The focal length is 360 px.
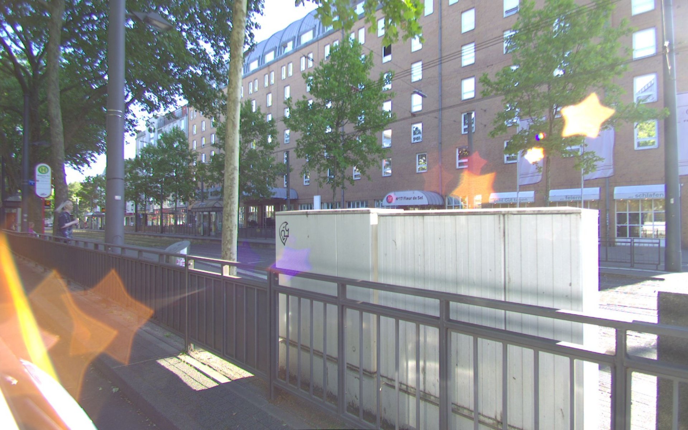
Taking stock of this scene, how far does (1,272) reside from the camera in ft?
32.5

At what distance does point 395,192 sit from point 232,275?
26182 millimetres

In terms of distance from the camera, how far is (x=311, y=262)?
14.3 metres

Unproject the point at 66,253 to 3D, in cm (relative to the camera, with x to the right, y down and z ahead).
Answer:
(-572, 81, 750)

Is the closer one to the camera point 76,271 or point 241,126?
point 241,126

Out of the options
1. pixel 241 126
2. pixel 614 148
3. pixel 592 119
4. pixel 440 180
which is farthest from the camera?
pixel 440 180

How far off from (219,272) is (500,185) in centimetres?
2392

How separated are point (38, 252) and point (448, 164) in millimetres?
27653

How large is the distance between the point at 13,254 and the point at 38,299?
11004 millimetres

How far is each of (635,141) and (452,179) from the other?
12.0 meters

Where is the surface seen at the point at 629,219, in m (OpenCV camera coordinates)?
(18.16, 0.34, 22.37)

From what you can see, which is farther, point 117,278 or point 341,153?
point 341,153

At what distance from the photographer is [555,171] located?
24956mm

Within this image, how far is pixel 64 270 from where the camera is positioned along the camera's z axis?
7657 mm

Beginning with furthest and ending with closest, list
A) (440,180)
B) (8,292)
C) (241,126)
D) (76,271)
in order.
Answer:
(440,180) → (8,292) → (76,271) → (241,126)

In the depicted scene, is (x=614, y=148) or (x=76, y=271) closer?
(x=76, y=271)

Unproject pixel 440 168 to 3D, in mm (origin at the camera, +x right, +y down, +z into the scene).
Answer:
(8861, -3760, 30934)

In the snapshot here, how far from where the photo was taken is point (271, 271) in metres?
11.7

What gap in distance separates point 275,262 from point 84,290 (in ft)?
24.9

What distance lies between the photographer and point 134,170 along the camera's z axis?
149ft

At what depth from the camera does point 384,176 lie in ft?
116

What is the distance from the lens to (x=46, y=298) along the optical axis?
641 centimetres

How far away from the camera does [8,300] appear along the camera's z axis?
22.7 feet
